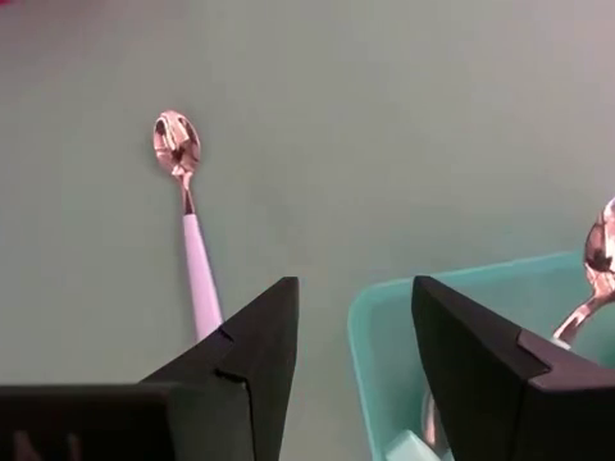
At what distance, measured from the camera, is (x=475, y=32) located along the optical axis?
265mm

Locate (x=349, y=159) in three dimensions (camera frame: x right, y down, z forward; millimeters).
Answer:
(26, -45, 262)

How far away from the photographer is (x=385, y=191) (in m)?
0.26

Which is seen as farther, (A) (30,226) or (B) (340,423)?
(A) (30,226)

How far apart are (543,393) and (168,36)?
31.0 cm

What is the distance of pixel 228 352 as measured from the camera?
0.07 meters

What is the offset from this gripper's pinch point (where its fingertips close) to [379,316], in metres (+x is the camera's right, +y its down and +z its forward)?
(0.027, 0.032, 0.134)

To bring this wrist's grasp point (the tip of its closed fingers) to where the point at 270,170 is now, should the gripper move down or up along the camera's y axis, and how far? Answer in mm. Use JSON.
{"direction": "up", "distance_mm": 56}

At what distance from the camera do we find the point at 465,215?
0.25 meters

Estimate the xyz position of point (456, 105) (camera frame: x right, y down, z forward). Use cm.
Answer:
(9.4, -7.9, 25.8)

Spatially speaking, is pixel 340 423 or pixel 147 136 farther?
pixel 147 136

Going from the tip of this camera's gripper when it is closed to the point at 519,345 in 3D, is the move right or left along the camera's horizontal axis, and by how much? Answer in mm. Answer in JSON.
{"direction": "right", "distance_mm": 20}

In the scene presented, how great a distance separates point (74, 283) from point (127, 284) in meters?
0.04

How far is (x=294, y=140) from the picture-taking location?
268mm

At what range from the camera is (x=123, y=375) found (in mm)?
258

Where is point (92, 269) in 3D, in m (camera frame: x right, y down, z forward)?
(-0.136, 0.025, 0.271)

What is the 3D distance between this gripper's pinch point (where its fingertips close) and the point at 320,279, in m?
0.14

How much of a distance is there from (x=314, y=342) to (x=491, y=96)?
18.7 centimetres

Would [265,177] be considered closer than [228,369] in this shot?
No

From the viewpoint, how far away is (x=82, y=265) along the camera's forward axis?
0.893 ft

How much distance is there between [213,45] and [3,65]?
15.1cm

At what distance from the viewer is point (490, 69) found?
0.851 feet

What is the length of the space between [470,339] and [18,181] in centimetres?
31.2

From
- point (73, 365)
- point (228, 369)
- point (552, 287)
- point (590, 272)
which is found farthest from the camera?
point (73, 365)

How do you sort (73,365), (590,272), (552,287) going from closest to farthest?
(590,272)
(552,287)
(73,365)

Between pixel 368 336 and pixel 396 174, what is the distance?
0.10 m

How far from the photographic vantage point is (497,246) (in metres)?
0.24
